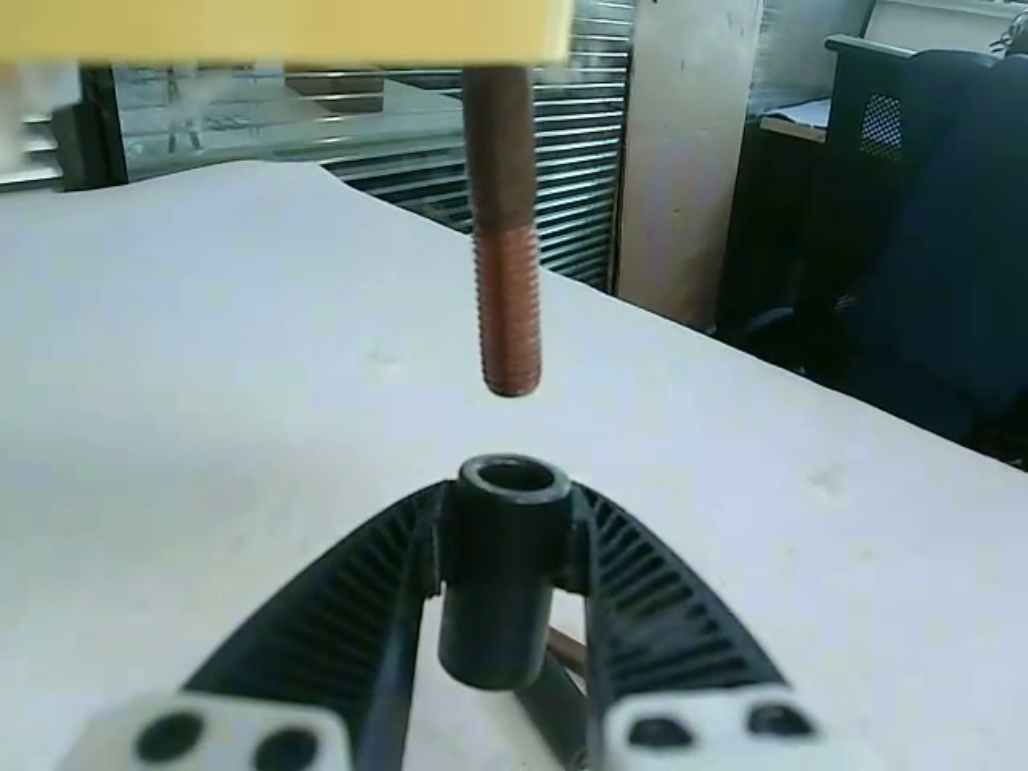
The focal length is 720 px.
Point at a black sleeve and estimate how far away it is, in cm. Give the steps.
Pixel: (503, 564)
Edge pixels: (466, 683), (529, 459)
Size in pixels = √((529 - 466)² + (683 - 459)²) = 233 px
Real size ≈ 4.2 cm
Depth = focal length × real size / size in pixels = 720 × 4.2 / 233 = 13.0 cm
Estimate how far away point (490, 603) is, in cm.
12.5
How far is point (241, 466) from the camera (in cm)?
33.2
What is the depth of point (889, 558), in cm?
34.8
